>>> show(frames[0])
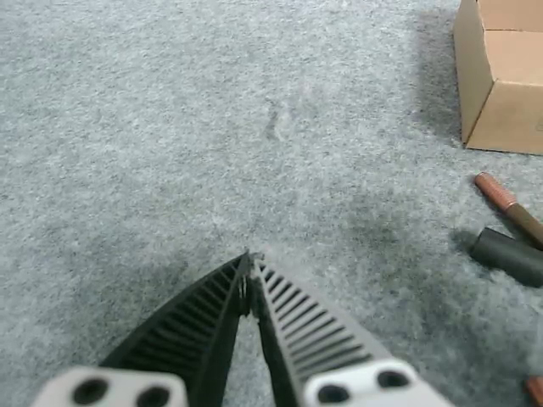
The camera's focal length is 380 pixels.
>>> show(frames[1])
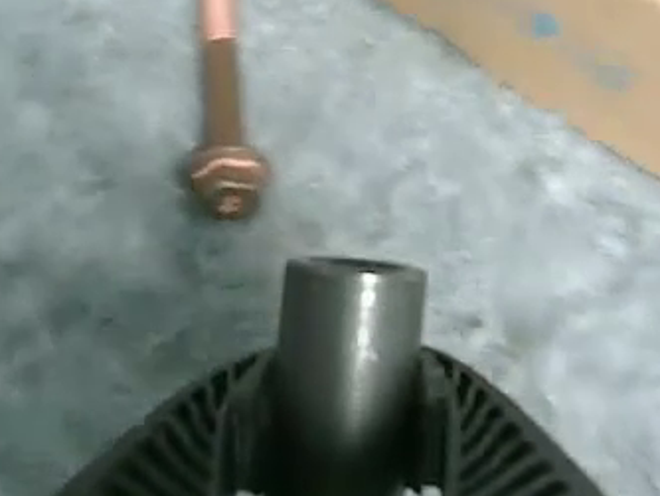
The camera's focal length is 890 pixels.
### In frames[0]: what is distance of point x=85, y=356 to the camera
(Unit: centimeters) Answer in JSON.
{"value_cm": 19.3}

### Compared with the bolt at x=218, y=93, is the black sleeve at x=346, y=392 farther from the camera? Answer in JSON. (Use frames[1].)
{"value": false}

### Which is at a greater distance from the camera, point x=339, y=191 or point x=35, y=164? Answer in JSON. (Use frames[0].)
{"value": "point x=35, y=164"}

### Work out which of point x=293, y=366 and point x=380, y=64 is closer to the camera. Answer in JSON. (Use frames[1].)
{"value": "point x=293, y=366"}

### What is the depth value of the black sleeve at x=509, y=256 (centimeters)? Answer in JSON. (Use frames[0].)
{"value_cm": 18.9}

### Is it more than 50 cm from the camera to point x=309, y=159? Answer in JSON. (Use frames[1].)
{"value": false}

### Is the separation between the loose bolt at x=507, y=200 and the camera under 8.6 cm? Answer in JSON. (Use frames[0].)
{"value": false}

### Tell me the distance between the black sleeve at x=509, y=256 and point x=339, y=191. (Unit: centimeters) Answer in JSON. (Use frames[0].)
{"value_cm": 9.6}

